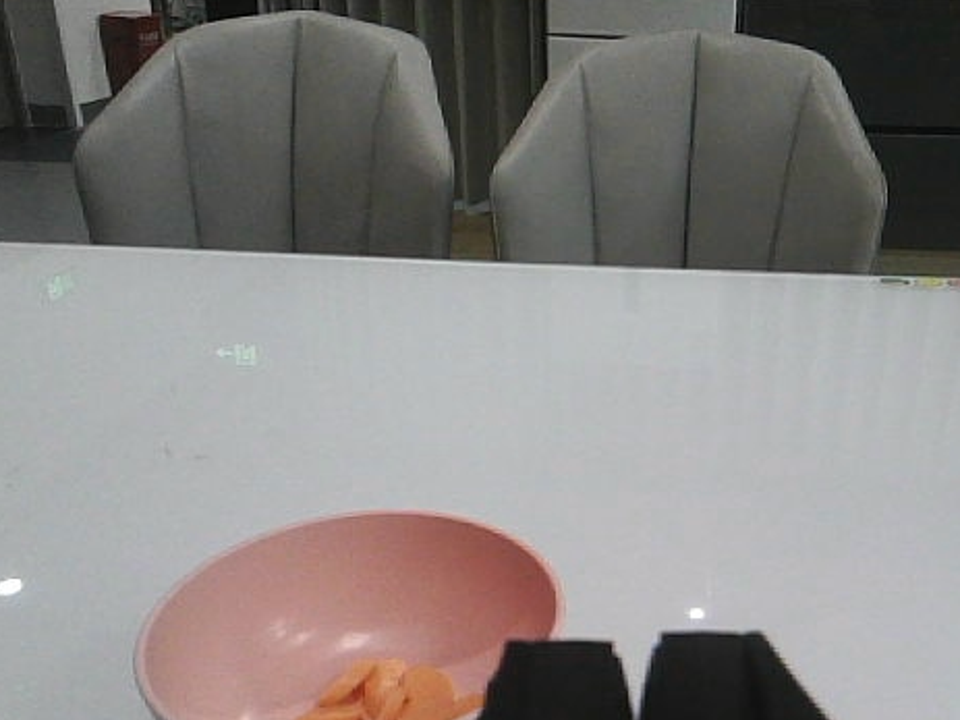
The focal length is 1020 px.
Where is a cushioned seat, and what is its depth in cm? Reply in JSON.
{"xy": [283, 131], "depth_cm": 134.8}
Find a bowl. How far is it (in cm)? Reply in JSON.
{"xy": [237, 650], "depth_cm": 37.4}
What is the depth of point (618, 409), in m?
0.638
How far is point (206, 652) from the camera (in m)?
0.367
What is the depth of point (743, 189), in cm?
126.4
